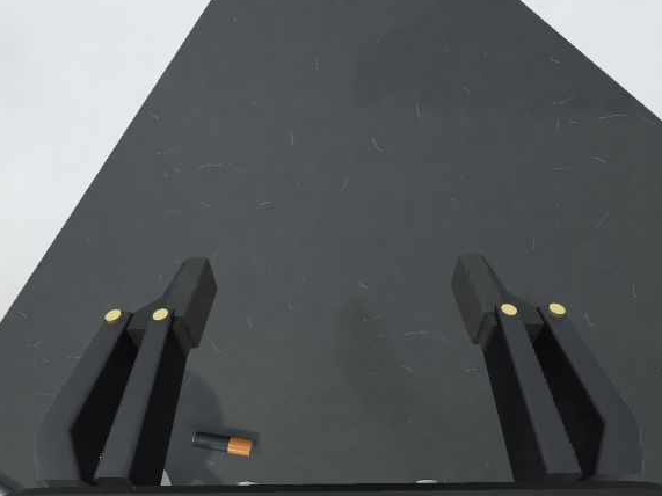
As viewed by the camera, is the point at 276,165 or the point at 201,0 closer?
the point at 276,165

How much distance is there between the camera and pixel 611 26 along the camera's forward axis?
88.3cm

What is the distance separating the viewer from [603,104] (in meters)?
0.23

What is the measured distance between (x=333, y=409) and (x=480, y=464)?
0.11 meters

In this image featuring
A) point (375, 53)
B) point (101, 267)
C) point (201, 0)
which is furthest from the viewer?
point (201, 0)

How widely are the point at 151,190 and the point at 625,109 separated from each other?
314 mm

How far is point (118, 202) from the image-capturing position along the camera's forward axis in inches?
10.25

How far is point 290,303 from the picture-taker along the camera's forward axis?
0.26m

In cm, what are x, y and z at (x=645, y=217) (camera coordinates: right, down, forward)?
(20.1, -1.9, 23.3)

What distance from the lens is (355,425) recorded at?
0.872 ft

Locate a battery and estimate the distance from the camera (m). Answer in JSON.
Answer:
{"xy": [223, 443], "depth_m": 0.266}

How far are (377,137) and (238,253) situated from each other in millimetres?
124

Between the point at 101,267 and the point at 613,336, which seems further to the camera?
the point at 101,267

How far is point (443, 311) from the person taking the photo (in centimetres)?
25.0

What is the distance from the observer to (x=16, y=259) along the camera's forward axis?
3.547 feet

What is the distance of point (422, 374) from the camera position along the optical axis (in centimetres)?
25.7

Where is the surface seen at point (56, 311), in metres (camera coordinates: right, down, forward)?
(-0.209, 0.048, 0.275)

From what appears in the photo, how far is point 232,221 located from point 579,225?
0.23m
